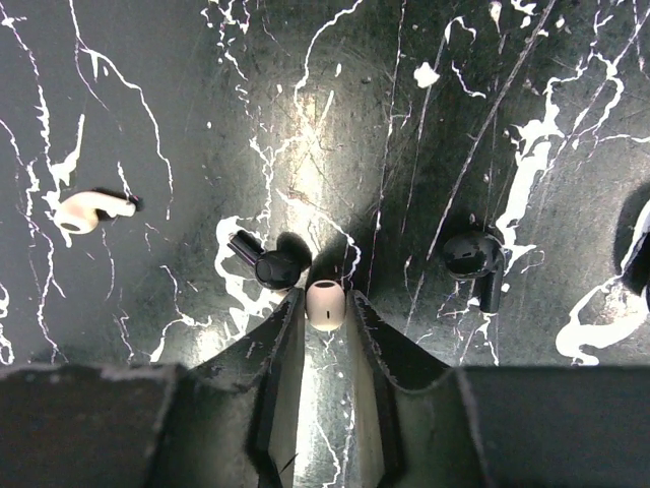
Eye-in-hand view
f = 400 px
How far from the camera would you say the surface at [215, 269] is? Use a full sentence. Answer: The range from the camera to the surface at [215, 269] is 16.5 centimeters.
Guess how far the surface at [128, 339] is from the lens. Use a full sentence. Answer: From the viewpoint of this photo, the surface at [128, 339] is 19.8 centimeters away.
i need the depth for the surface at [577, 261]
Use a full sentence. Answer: Relative to the camera, the surface at [577, 261] sits at a depth of 12.4 centimeters.
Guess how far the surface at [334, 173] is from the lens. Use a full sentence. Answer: The estimated depth of the surface at [334, 173] from the camera is 13.5 centimeters.
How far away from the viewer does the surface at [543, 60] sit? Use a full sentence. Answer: The z-distance from the camera to the surface at [543, 60] is 10.6 centimeters.
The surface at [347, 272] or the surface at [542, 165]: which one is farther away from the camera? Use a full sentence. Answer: Of the surface at [347, 272] and the surface at [542, 165], the one with the larger depth is the surface at [347, 272].
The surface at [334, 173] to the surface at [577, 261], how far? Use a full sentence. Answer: In the real scene, the surface at [334, 173] and the surface at [577, 261] are separated by 8.3 centimeters, point to point.
